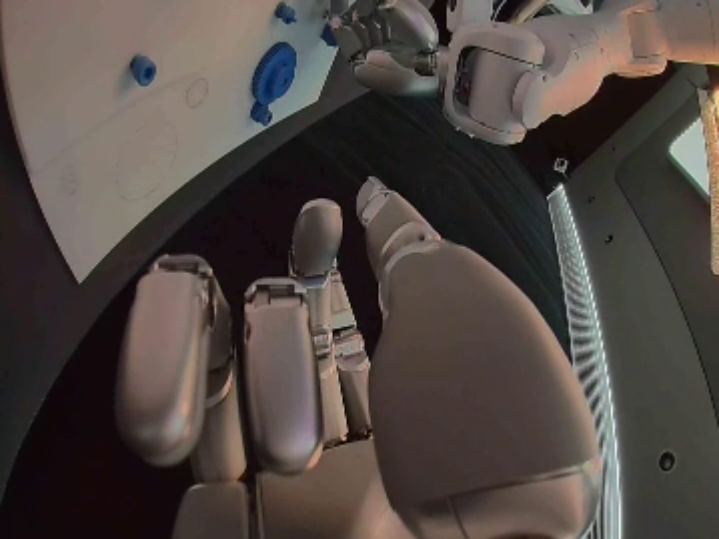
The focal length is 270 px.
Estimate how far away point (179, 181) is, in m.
0.209
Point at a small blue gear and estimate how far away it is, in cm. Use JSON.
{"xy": [275, 71], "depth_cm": 22.9}
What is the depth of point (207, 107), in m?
0.188
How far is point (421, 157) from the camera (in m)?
1.319
